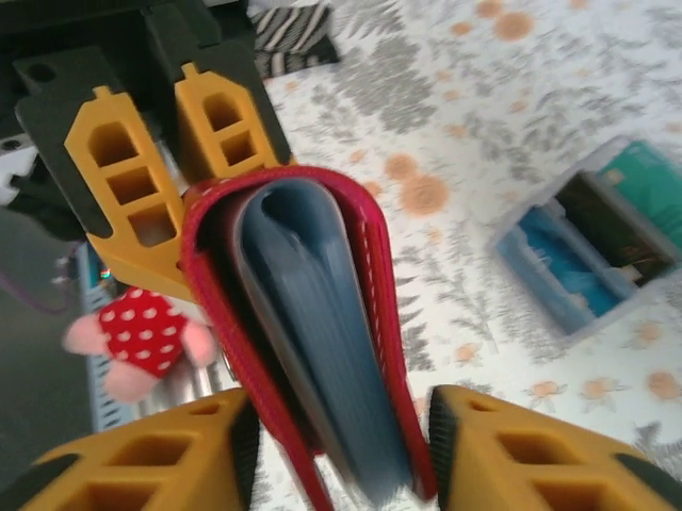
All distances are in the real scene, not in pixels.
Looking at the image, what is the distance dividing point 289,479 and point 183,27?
341mm

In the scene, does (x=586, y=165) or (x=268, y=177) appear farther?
(x=586, y=165)

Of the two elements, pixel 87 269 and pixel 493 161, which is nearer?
pixel 493 161

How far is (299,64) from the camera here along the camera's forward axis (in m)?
0.520

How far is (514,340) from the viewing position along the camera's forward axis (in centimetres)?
33.7

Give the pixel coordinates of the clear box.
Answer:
(509, 243)

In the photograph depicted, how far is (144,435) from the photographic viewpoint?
0.070 meters

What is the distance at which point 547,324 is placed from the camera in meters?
0.334

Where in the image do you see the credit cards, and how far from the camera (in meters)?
(559, 267), 0.313 meters

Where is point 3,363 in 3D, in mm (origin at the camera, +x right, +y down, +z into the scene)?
(-394, 127, 484)

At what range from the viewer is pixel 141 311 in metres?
0.369

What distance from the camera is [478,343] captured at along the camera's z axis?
34.4 cm

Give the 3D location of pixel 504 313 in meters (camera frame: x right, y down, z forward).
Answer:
(0.134, 0.049, 0.347)

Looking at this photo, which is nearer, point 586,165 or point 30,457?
point 586,165

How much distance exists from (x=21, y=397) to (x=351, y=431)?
540mm

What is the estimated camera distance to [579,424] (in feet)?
0.994

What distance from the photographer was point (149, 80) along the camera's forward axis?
140 millimetres

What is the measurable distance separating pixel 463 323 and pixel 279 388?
0.304 meters

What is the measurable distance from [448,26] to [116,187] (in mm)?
479
